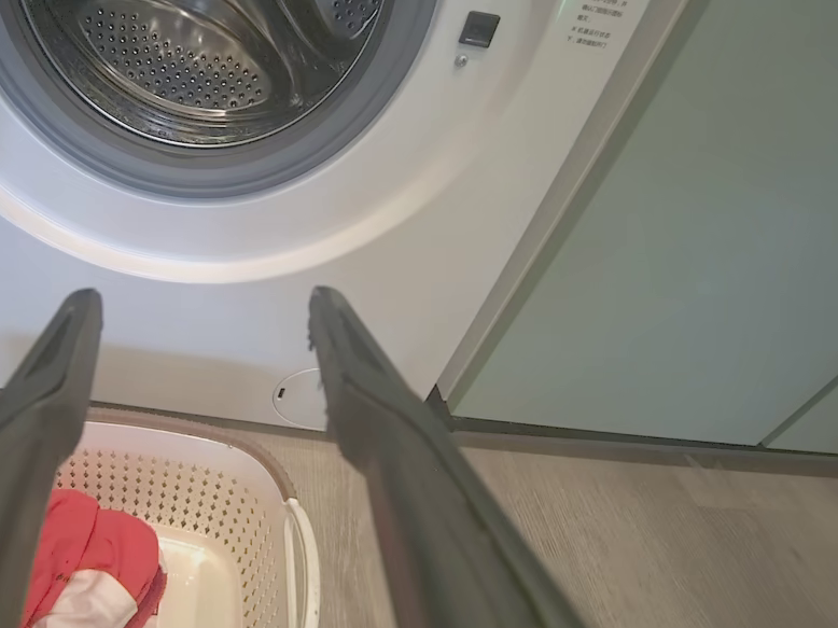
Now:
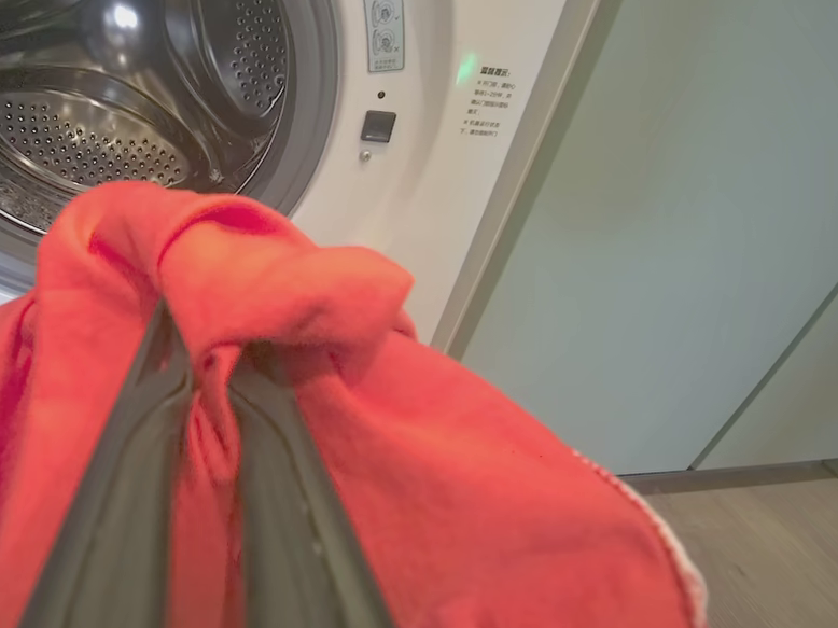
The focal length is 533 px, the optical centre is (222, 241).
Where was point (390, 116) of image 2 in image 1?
[493, 19]
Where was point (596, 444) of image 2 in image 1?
[663, 403]
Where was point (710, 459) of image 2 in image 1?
[782, 439]
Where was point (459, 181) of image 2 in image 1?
[558, 96]
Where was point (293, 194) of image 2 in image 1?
[379, 100]
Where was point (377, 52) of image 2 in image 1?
out of view
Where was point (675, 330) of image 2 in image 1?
[770, 289]
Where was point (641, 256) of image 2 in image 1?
[745, 202]
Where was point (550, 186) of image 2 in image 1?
[657, 112]
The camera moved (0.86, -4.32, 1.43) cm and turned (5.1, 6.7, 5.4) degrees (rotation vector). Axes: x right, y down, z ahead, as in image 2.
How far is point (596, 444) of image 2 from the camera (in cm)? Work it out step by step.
Match in image 1: (663, 403)
Lens distortion: too large to triangulate
Depth by eye ≈ 59.1 cm
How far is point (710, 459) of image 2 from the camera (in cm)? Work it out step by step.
Match in image 1: (782, 439)
Lens distortion: too large to triangulate
Depth by eye ≈ 64.8 cm
